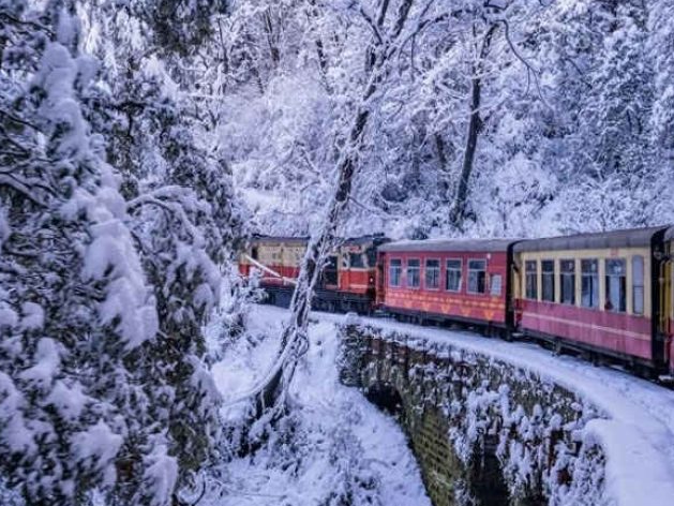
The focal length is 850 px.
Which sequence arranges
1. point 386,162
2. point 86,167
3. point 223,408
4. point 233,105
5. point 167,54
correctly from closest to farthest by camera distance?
1. point 86,167
2. point 167,54
3. point 223,408
4. point 386,162
5. point 233,105

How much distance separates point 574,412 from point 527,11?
9.71 m

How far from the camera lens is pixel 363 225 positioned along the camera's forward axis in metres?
31.4

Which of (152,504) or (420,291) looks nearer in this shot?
(152,504)

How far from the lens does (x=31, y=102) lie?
4.30m

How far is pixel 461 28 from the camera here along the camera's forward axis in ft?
55.4

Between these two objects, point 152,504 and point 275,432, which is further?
point 275,432

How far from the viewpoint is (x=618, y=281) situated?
44.8 ft

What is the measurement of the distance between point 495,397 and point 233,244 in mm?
7628

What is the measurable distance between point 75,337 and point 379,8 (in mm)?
12819

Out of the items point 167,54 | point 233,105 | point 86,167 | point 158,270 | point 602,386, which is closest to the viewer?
point 86,167

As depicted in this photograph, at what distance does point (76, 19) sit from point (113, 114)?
1.28 m

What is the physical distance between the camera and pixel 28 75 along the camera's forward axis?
5.27 m

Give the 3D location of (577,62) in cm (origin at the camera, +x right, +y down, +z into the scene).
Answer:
(756, -600, 2712)

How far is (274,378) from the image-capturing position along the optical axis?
1633cm

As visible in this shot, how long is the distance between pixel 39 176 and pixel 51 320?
79 cm

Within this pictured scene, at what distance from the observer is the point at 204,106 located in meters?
12.6

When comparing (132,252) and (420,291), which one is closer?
(132,252)

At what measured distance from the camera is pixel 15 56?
15.6 ft

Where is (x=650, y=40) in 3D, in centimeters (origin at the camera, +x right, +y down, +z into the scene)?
(875, -593, 2407)

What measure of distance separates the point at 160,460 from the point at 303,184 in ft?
44.3

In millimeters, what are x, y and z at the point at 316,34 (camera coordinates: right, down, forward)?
(-440, -4680, 18220)

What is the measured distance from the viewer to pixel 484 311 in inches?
768
